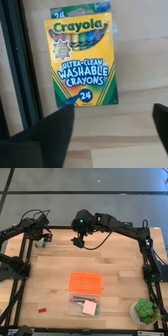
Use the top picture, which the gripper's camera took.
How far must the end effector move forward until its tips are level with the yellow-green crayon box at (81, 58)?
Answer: About 6.6 cm, forward only.
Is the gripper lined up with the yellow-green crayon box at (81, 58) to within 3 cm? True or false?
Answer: false
